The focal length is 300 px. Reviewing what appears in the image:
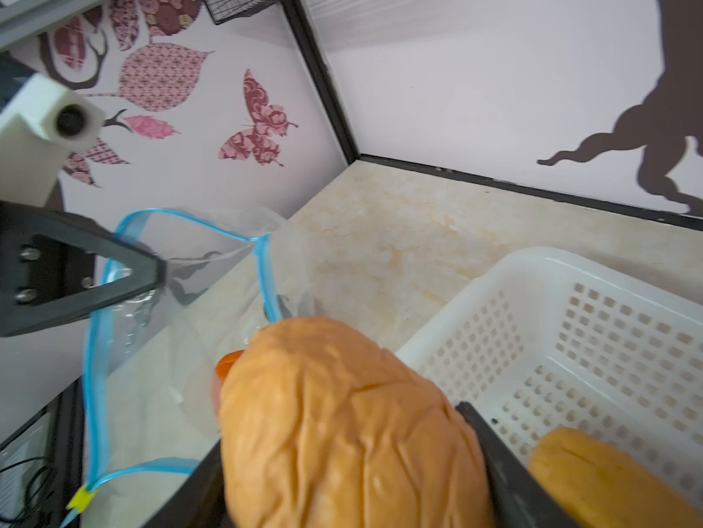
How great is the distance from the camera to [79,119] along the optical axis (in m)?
0.189

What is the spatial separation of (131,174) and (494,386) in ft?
2.118

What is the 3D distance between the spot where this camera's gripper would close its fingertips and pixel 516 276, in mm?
210

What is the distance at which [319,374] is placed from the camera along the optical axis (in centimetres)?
6.9

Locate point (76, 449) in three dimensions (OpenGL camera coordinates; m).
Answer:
(-0.415, -0.261, -0.469)

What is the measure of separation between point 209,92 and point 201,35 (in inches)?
3.39

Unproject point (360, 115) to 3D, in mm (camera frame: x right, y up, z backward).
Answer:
(21, 326, -676)

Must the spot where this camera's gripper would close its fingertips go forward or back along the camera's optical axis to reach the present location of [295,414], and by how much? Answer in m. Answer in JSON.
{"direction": "back", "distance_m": 0.033}

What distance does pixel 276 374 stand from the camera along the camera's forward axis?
0.069 m

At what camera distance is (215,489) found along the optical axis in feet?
0.213

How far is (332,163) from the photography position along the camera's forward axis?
2.527ft

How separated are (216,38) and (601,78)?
612 millimetres

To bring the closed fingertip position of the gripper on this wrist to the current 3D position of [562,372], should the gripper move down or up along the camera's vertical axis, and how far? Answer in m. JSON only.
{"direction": "down", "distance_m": 0.050}

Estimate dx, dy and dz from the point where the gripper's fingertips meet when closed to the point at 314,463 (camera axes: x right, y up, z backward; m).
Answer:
(-0.009, 0.010, 0.036)

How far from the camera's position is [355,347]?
0.253ft

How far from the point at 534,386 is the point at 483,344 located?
0.256 feet

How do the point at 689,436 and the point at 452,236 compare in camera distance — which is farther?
the point at 452,236

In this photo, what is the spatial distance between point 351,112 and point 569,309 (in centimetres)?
61.3

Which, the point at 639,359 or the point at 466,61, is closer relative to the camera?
the point at 639,359

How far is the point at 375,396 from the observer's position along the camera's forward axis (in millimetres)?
68

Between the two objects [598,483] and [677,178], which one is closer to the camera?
[598,483]

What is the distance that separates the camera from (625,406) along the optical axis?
0.247 meters

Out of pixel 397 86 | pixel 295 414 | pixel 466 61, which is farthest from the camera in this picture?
pixel 397 86

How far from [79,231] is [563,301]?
350mm

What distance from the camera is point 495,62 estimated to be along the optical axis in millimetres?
397

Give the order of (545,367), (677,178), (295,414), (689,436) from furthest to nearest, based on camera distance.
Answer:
(677,178)
(545,367)
(689,436)
(295,414)

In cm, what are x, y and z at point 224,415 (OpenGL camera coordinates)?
(-2.9, -3.2, -7.0)
